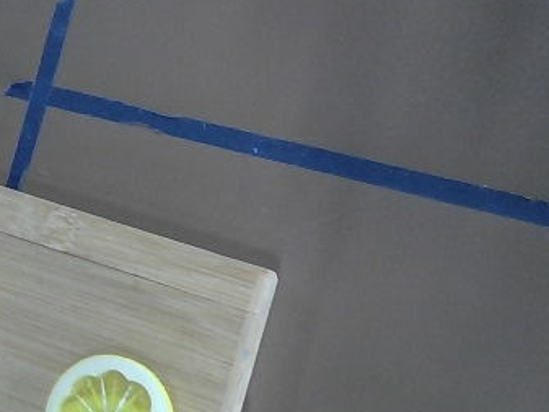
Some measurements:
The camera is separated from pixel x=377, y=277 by twelve inches.
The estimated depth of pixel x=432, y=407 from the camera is twelve inches.
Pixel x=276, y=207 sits thirteen inches from the camera.
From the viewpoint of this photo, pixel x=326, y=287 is thirteen inches away.
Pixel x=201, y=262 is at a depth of thirteen inches.
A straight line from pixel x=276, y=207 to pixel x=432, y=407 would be four inches long.
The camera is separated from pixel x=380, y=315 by twelve inches.
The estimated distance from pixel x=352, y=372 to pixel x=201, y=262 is three inches.
